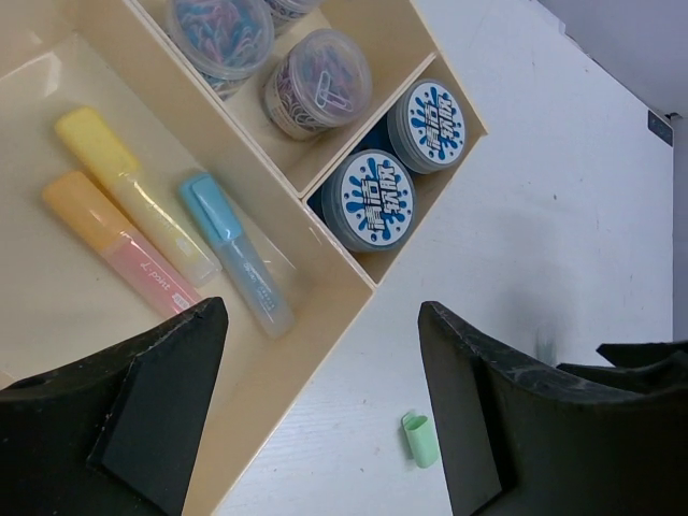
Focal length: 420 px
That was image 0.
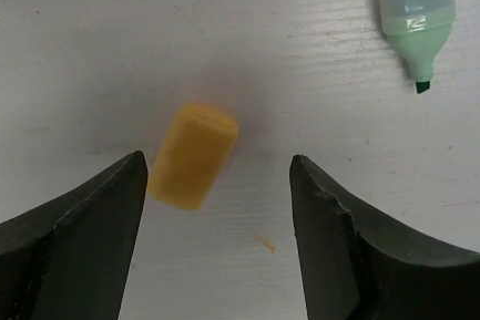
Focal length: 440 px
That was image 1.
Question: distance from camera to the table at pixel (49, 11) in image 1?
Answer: 15cm.

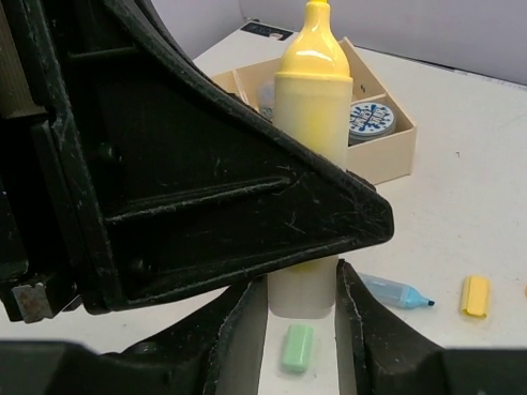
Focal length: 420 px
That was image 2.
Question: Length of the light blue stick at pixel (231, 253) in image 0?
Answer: 12cm.

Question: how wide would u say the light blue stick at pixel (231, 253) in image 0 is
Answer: 2cm.

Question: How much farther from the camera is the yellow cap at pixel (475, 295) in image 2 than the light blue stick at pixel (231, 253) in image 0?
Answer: 12cm.

